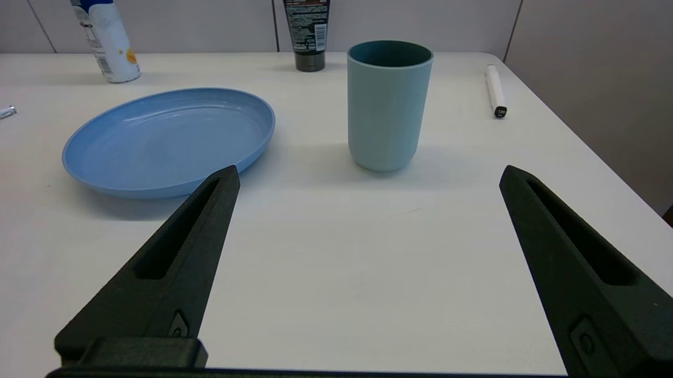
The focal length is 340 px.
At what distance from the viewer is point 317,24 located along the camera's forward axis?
1.654ft

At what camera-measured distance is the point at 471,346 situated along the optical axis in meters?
0.224

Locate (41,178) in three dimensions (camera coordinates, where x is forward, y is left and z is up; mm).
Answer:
(359, 315, 14)

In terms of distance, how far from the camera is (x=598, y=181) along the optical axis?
33.1 cm

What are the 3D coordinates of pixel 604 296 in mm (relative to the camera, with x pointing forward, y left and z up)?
(74, -59, -23)

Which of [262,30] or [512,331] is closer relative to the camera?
[512,331]

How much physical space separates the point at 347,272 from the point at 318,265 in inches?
0.94

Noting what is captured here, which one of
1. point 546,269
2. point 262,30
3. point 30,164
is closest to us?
point 546,269

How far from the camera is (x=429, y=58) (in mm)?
284

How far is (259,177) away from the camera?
0.351m

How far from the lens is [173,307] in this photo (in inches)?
3.10

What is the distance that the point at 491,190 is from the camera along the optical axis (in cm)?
32.7

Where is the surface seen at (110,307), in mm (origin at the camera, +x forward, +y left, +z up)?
(72, 48, -25)

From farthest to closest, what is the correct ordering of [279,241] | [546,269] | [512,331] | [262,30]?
[262,30], [279,241], [512,331], [546,269]

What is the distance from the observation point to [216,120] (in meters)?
0.428

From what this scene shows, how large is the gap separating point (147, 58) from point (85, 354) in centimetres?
69.8

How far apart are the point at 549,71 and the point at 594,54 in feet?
0.225

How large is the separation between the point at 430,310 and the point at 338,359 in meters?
0.074

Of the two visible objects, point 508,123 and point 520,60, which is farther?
point 520,60

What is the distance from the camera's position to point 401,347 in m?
0.225

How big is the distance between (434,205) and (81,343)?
11.32 inches

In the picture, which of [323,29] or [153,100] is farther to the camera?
[323,29]

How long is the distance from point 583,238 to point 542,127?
377 millimetres
